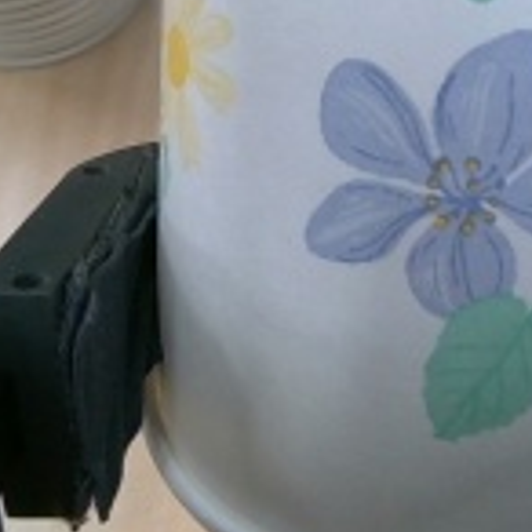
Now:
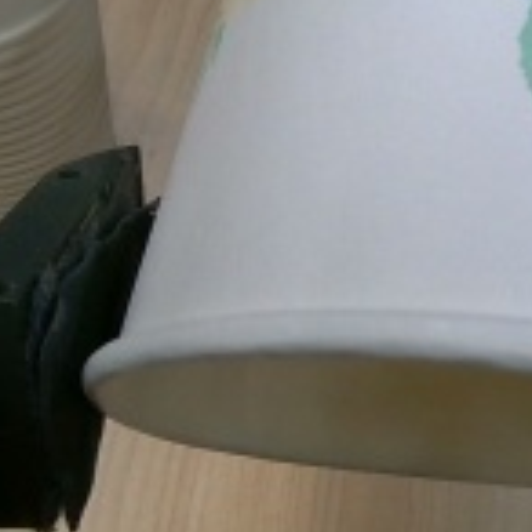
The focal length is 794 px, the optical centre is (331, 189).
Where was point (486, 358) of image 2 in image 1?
moved
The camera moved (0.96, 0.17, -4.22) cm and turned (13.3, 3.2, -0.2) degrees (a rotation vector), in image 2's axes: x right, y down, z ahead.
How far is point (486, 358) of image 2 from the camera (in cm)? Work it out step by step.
Match in image 1: it moved, so can't triangulate
Depth ≈ 5.4 cm
